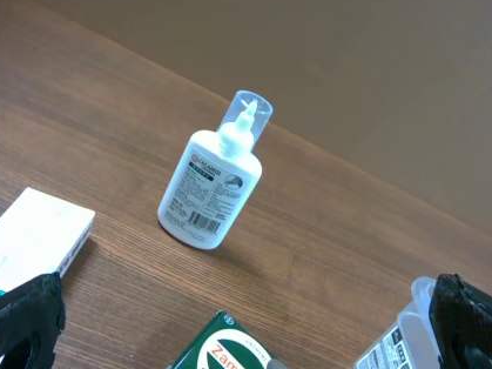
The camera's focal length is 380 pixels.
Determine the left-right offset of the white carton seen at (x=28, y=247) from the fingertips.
left: 13.6 centimeters
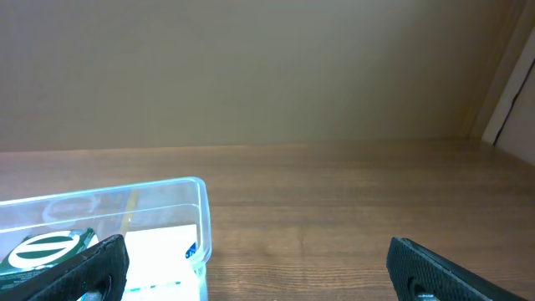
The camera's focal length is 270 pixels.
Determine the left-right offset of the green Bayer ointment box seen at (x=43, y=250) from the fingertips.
left: 21.7 centimeters
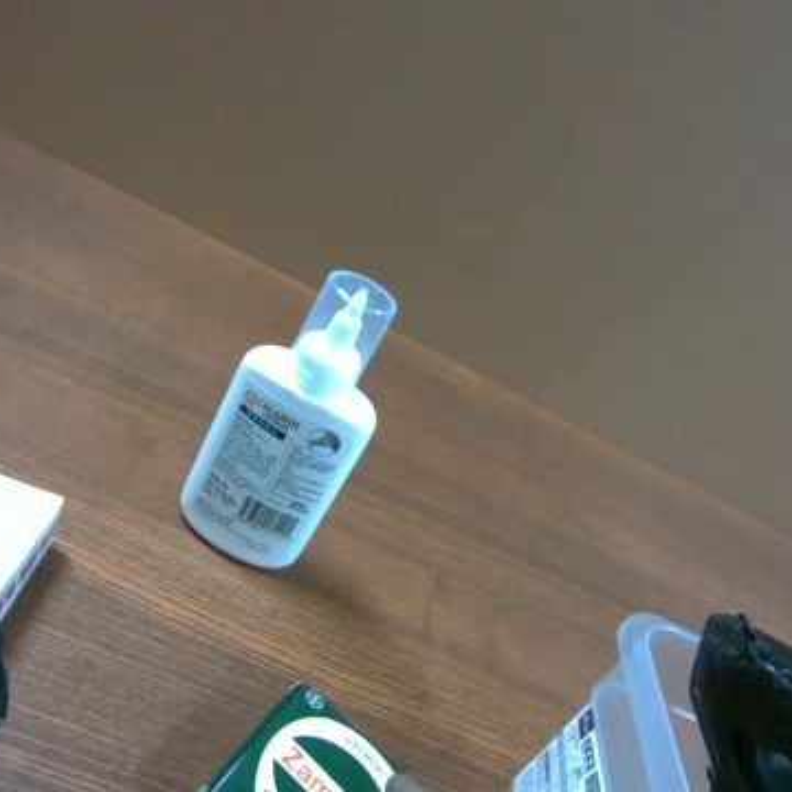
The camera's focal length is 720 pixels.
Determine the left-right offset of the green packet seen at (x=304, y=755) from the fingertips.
left: 1.6 centimeters
